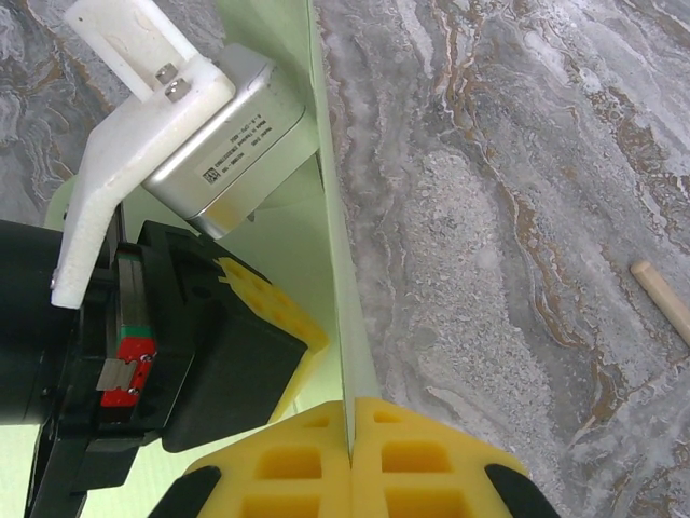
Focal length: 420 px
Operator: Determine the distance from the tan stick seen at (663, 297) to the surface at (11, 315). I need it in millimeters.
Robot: 281 millimeters.
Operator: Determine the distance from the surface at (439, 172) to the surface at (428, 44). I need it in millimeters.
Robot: 79 millimeters.
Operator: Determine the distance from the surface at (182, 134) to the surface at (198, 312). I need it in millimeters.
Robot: 54 millimeters.
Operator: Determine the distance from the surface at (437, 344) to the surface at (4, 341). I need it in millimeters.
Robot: 170 millimeters.
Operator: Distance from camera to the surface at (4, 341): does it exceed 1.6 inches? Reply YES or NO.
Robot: YES.
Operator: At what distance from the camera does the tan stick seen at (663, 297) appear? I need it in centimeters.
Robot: 22.5 centimeters.
